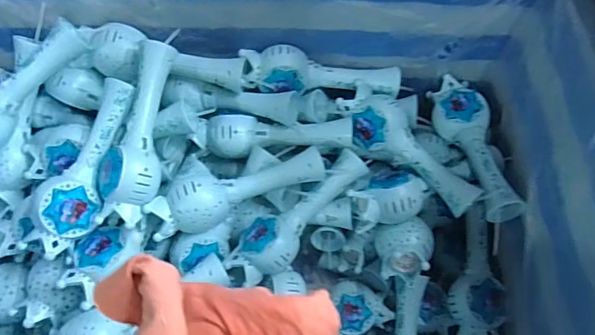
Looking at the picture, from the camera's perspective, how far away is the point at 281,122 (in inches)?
25.82

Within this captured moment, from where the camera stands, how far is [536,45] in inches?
22.80

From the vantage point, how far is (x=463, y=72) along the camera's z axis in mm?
723

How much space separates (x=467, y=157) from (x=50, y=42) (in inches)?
22.61

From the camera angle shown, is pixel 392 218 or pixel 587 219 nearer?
pixel 587 219

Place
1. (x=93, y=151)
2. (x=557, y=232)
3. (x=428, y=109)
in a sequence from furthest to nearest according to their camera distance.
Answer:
(x=428, y=109), (x=93, y=151), (x=557, y=232)

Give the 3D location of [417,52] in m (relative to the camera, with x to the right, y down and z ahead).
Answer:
(0.171, -0.162, 0.662)

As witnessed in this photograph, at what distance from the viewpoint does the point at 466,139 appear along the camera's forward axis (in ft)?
2.163

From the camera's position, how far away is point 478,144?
654 mm

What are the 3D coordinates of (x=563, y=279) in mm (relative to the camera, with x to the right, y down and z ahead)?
(294, 123, 500)

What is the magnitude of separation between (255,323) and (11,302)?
1.578ft

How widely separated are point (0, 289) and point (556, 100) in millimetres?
729

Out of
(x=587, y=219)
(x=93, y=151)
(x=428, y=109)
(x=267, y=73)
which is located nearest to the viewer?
(x=587, y=219)

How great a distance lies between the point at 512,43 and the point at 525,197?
0.211 metres

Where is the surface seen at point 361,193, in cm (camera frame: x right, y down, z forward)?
(8.7, 3.6, 62.0)

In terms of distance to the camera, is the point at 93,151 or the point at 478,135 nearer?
the point at 93,151

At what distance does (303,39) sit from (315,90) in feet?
0.238

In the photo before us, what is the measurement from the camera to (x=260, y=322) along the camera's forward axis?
0.277 m

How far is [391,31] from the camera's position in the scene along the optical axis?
644 mm

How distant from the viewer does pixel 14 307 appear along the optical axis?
593mm

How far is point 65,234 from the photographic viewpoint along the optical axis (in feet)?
1.815

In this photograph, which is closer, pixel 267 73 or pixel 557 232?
pixel 557 232

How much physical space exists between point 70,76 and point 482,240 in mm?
622
